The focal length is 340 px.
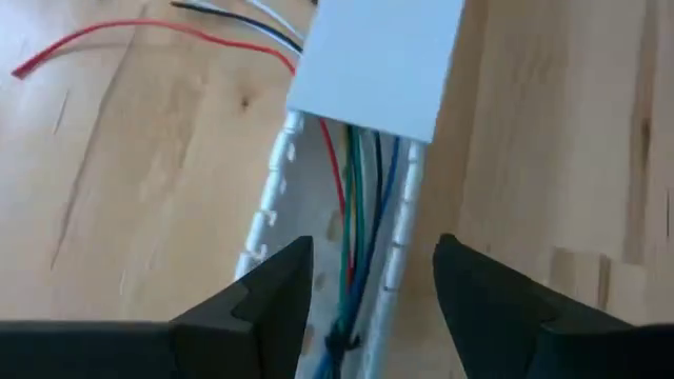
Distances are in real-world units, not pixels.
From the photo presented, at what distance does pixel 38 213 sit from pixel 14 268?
2.5 centimetres

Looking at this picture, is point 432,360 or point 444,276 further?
point 432,360

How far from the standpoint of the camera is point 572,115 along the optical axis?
167 millimetres

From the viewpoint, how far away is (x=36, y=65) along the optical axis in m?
0.167

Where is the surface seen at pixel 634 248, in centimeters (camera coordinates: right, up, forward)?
(13.6, -2.6, 15.5)

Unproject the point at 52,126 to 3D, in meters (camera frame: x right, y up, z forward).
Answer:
(-0.137, 0.031, 0.161)

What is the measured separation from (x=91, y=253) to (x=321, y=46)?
13.4cm

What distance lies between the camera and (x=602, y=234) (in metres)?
0.156

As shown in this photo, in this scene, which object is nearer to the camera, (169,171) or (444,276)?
(444,276)

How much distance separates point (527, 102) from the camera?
168mm

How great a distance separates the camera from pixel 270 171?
6.11 inches

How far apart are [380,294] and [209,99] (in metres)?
0.122

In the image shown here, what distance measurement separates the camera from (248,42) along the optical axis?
0.561 ft

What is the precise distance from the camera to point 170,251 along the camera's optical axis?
0.495 ft

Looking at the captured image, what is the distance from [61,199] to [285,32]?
132 mm

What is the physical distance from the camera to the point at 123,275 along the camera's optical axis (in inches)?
5.85
